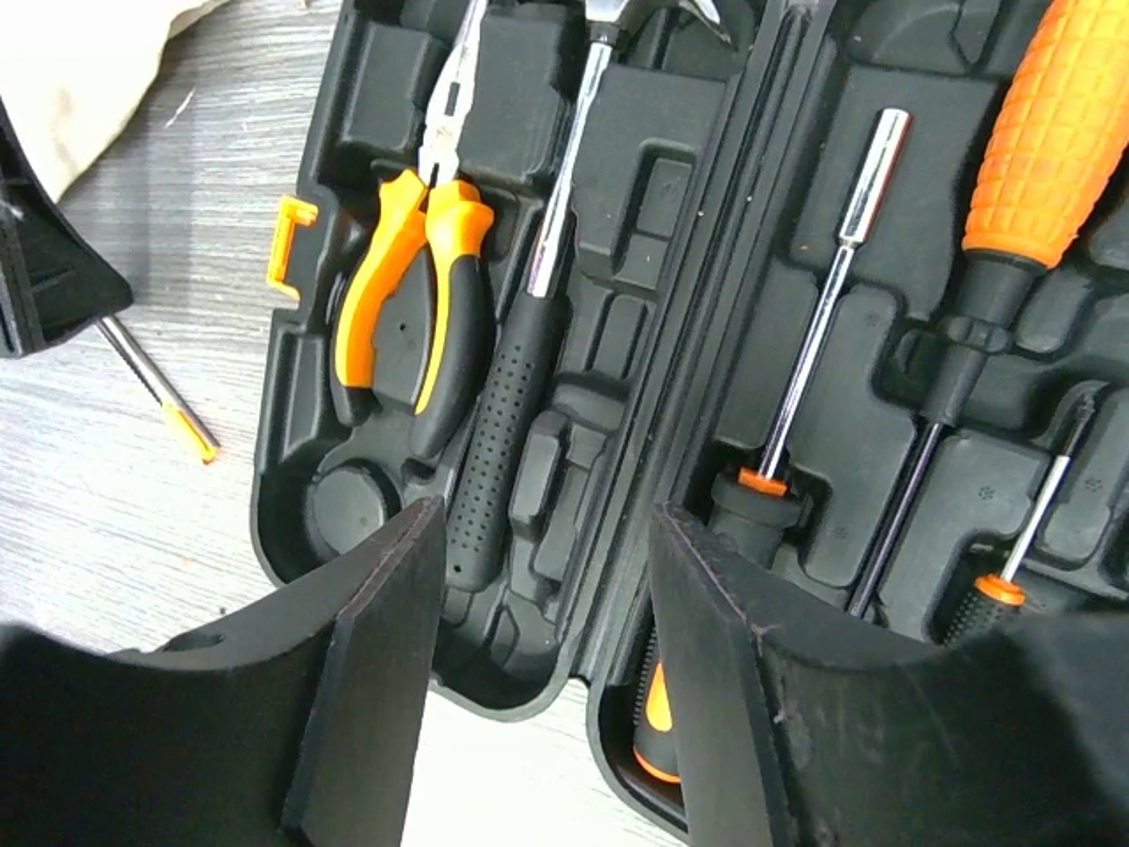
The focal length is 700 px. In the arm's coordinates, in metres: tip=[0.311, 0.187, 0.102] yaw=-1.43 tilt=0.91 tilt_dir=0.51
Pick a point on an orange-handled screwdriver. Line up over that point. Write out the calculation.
Orange-handled screwdriver: at (1061, 136)
Spot straight below the gripper: (632, 484)
Gap right in the picture ≈ 0.102 m
Gap up in the picture ≈ 0.084 m
Picture right, in the arm's axes = (cos(yaw), sin(yaw)) = (cos(-1.43), sin(-1.43)) = (0.140, -0.990)
Picture up, in the arm's axes = (-sin(yaw), cos(yaw)) = (0.990, 0.140)
Move = gap right * picture right + gap up * picture up = 0.102 * (0.140, -0.990) + 0.084 * (0.990, 0.140) = (0.097, -0.089) m
Target = tip + move = (0.311, 0.187) + (0.097, -0.089) = (0.408, 0.098) m
Length of the move = sqrt(0.097^2 + (-0.089)^2) = 0.132 m
Already lined up (within 0.02 m)? 0.132 >= 0.02, so no
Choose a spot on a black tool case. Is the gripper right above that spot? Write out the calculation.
Black tool case: at (724, 150)
Spot straight below the gripper: (632, 484)
Gap right in the picture ≈ 0.027 m
Gap up in the picture ≈ 0.091 m
Picture right, in the arm's axes = (cos(yaw), sin(yaw)) = (cos(-1.43), sin(-1.43)) = (0.140, -0.990)
Picture up, in the arm's axes = (-sin(yaw), cos(yaw)) = (0.990, 0.140)
Move = gap right * picture right + gap up * picture up = 0.027 * (0.140, -0.990) + 0.091 * (0.990, 0.140) = (0.094, -0.014) m
Target = tip + move = (0.311, 0.187) + (0.094, -0.014) = (0.405, 0.173) m
Length of the move = sqrt(0.094^2 + (-0.014)^2) = 0.095 m
Lined up (within 0.02 m)? 0.095 >= 0.02, so no
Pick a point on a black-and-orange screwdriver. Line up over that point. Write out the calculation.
Black-and-orange screwdriver: at (997, 599)
Spot straight below the gripper: (632, 484)
Gap right in the picture ≈ 0.093 m
Gap up in the picture ≈ -0.025 m
Picture right, in the arm's axes = (cos(yaw), sin(yaw)) = (cos(-1.43), sin(-1.43)) = (0.140, -0.990)
Picture up, in the arm's axes = (-sin(yaw), cos(yaw)) = (0.990, 0.140)
Move = gap right * picture right + gap up * picture up = 0.093 * (0.140, -0.990) + (-0.025) * (0.990, 0.140) = (-0.012, -0.096) m
Target = tip + move = (0.311, 0.187) + (-0.012, -0.096) = (0.299, 0.091) m
Length of the move = sqrt((-0.012)^2 + (-0.096)^2) = 0.097 m
Already lined up (within 0.02 m)? 0.097 >= 0.02, so no
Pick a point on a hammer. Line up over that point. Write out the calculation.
Hammer: at (526, 352)
Spot straight below the gripper: (632, 484)
Gap right in the picture ≈ -0.039 m
Gap up in the picture ≈ 0.041 m
Picture right, in the arm's axes = (cos(yaw), sin(yaw)) = (cos(-1.43), sin(-1.43)) = (0.140, -0.990)
Picture up, in the arm's axes = (-sin(yaw), cos(yaw)) = (0.990, 0.140)
Move = gap right * picture right + gap up * picture up = -0.039 * (0.140, -0.990) + 0.041 * (0.990, 0.140) = (0.035, 0.044) m
Target = tip + move = (0.311, 0.187) + (0.035, 0.044) = (0.346, 0.231) m
Length of the move = sqrt(0.035^2 + 0.044^2) = 0.056 m
Already lined up (within 0.02 m)? 0.056 >= 0.02, so no
